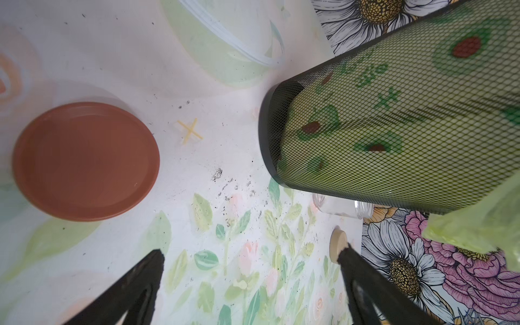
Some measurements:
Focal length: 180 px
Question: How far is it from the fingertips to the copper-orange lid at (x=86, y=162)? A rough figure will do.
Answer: That's about 5in.

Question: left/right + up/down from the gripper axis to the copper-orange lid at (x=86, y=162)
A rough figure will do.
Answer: The gripper should go 5in to the left and 1in up.

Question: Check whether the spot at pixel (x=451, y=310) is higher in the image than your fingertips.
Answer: No.

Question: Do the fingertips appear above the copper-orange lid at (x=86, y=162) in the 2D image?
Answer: No.

